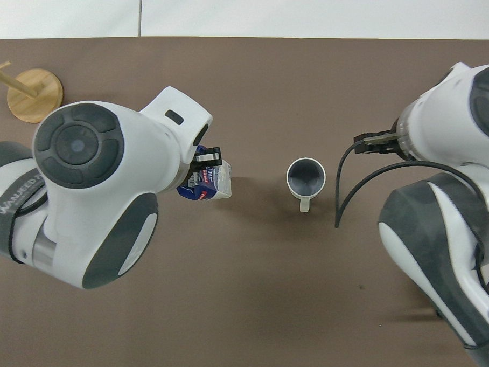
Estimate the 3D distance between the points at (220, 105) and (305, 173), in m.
0.263
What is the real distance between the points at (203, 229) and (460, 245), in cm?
63.1
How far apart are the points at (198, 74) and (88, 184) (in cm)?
66.5
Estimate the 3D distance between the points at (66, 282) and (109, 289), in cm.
55.0
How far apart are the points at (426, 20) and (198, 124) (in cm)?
73.5
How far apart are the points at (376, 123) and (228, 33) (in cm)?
41.9
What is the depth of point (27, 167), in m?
0.334
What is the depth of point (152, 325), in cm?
81.9
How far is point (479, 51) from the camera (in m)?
0.889
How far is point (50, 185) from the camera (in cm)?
32.9
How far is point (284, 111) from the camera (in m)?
0.881
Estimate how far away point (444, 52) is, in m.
0.890
